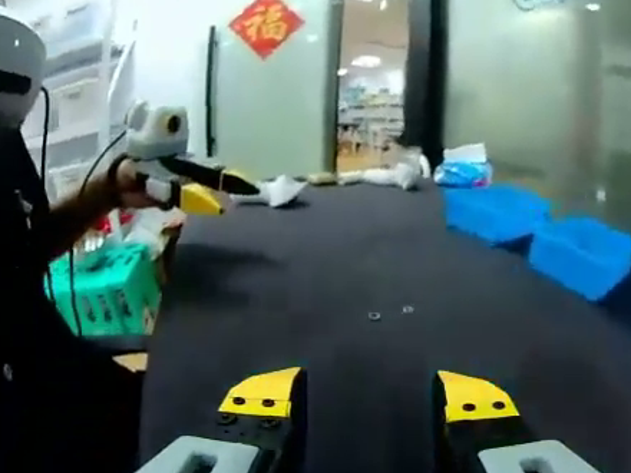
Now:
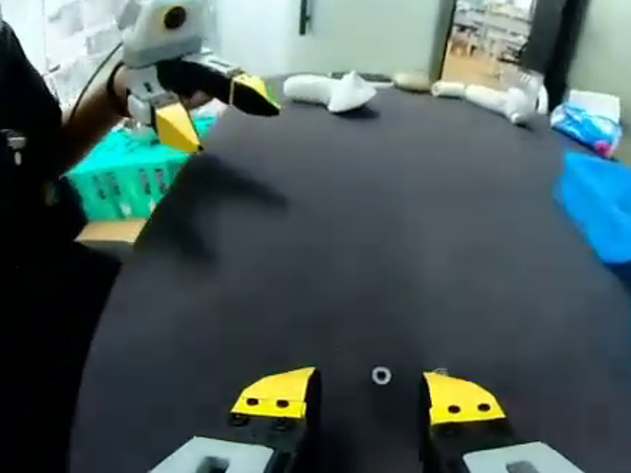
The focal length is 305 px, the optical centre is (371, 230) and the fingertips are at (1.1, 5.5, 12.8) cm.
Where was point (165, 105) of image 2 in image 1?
[186, 183]
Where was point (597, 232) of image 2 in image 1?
[482, 230]
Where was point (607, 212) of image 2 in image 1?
[486, 215]
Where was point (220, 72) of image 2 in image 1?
[207, 167]
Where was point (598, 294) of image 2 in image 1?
[495, 269]
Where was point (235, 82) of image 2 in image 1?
[224, 173]
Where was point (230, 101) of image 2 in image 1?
[219, 188]
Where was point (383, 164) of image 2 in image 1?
[324, 229]
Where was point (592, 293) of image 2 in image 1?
[491, 270]
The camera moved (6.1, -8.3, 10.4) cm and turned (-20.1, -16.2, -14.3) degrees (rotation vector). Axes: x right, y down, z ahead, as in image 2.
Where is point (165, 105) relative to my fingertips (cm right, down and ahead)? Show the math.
In image 1: (186, 183)
Lens distortion: too large to triangulate
Depth by eye ≈ 16.9 cm
Right of the camera ≈ -14.8 cm
Down from the camera ≈ -9.0 cm
From the fingertips = (right, down, depth) - fingertips = (-14.8, -9.0, 16.9) - (1.1, 5.5, 12.8) = (-15.9, -14.5, 4.1) cm
Is that point where the fingertips would close? no
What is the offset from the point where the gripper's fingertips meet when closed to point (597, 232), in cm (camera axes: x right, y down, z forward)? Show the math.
In image 1: (482, 230)
Lens distortion: large, but it mostly cancels out here
Corrected for the turn = (482, 230) rotated by (20.1, 16.2, 14.3) degrees = (614, 157)
Shift in y = 157 - 232 = -75 px
Pixels from centre = 157 - 230 = -73 px
Depth = (focal length × move down - pixels from centre × move ahead) / shift = (305 × (-8.3) - (-73) × 10.4) / (-75) = (-2531.5 - (-759.2)) / (-75) = -1772.3 / (-75) = 23.6 cm
Right of the camera ≈ 22.0 cm
Down from the camera ≈ 0.2 cm
From the fingertips = (right, down, depth) - fingertips = (22.0, 0.2, 23.6) - (1.1, 5.5, 12.8) = (20.9, -5.3, 10.8) cm
Is that point where the fingertips would close? no
